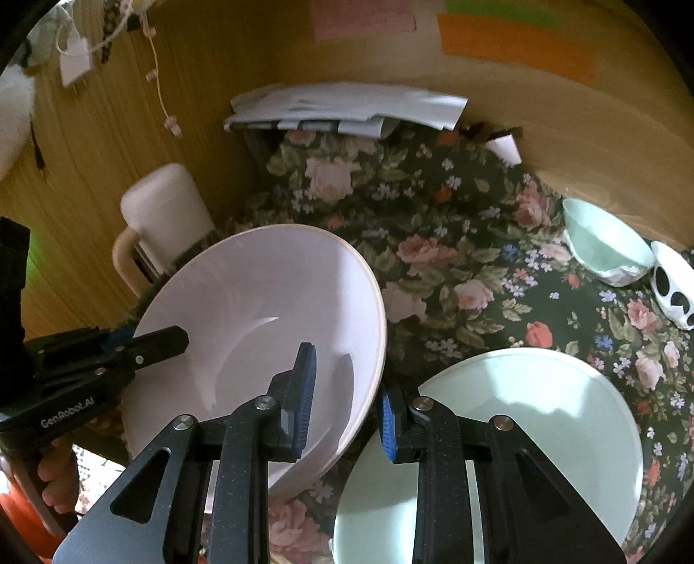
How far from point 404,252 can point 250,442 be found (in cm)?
22.5

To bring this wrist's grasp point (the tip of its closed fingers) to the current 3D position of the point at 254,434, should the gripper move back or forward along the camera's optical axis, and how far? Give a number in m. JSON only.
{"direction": "back", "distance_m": 0.065}

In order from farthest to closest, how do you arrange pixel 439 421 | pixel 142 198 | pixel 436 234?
pixel 436 234
pixel 142 198
pixel 439 421

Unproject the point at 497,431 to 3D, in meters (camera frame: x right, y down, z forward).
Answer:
(0.047, 0.043, 0.062)

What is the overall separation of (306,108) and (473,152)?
0.17 meters

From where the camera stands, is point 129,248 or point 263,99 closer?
point 129,248

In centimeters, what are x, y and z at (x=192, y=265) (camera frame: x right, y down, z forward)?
(-9.8, -1.5, 16.1)

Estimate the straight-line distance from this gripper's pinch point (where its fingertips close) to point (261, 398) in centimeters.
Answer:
5.6

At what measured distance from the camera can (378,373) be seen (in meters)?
0.09

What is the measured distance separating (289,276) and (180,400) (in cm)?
10.7

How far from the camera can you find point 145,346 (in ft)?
0.42

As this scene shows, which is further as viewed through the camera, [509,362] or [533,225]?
[533,225]

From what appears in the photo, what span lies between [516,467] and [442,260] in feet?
0.70

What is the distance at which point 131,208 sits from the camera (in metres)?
0.18

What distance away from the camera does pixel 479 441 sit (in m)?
0.06

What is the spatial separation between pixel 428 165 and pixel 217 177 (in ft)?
0.81

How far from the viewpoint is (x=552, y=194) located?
0.23 meters

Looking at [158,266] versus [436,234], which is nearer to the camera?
[158,266]

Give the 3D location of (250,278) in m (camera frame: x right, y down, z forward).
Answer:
(-0.059, -0.006, 0.173)

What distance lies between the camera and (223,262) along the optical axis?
0.17 m

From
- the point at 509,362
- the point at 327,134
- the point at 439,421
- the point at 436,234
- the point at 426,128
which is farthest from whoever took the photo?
the point at 436,234

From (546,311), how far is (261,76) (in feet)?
1.51

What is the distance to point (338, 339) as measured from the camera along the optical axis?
14.3 centimetres

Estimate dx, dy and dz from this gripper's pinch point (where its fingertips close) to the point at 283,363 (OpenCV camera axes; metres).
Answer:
(-0.035, 0.009, 0.027)

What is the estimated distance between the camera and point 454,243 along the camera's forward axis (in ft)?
0.83

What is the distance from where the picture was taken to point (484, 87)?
22.2cm

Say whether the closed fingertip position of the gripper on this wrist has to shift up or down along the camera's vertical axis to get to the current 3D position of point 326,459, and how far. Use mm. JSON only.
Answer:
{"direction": "down", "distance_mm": 20}
